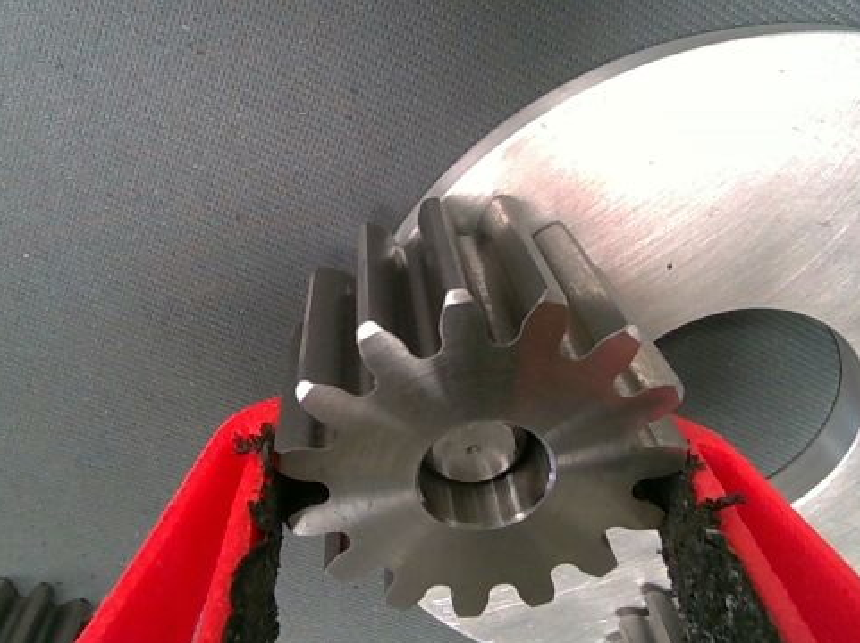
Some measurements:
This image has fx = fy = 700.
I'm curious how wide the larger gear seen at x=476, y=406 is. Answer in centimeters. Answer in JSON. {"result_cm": 4.4}
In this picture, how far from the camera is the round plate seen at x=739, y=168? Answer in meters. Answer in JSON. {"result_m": 0.101}
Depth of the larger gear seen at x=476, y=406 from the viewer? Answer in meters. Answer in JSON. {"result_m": 0.076}
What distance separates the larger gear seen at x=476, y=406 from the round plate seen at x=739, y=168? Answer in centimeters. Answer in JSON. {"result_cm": 5.6}
